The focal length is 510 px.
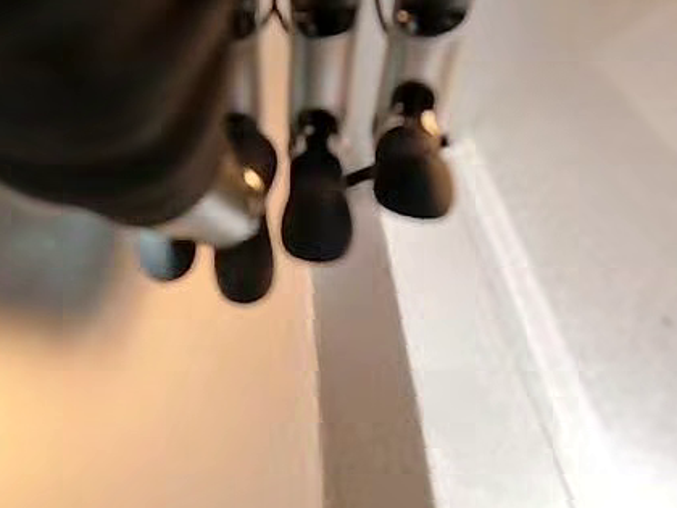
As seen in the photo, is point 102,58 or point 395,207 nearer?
point 102,58

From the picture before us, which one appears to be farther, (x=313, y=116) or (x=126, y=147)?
(x=313, y=116)

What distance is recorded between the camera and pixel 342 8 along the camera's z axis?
12.6cm

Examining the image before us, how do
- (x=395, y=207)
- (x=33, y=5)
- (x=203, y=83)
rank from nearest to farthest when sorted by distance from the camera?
1. (x=33, y=5)
2. (x=203, y=83)
3. (x=395, y=207)

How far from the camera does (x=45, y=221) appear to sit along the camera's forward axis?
17.1 centimetres

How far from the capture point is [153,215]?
80 millimetres

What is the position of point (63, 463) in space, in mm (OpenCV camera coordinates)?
(-93, 72, 159)

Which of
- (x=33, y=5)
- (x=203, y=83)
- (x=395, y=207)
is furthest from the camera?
(x=395, y=207)

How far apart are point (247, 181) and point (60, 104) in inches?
1.67

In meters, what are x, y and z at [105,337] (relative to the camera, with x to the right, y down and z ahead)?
(-0.091, 0.033, 0.187)

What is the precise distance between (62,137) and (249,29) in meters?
0.060

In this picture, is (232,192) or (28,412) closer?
(232,192)

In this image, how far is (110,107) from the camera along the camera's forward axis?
0.197 feet

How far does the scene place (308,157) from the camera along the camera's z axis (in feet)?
0.495

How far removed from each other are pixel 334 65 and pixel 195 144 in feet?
0.255

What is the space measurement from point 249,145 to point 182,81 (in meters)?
0.056

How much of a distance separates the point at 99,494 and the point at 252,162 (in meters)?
0.136

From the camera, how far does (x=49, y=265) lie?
0.546ft

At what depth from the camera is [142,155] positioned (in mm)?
70

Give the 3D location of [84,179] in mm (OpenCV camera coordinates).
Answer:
(-38, -11, 72)

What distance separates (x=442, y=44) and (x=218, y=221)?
2.76 inches

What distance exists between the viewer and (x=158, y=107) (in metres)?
0.065

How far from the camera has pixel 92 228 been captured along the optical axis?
0.201m
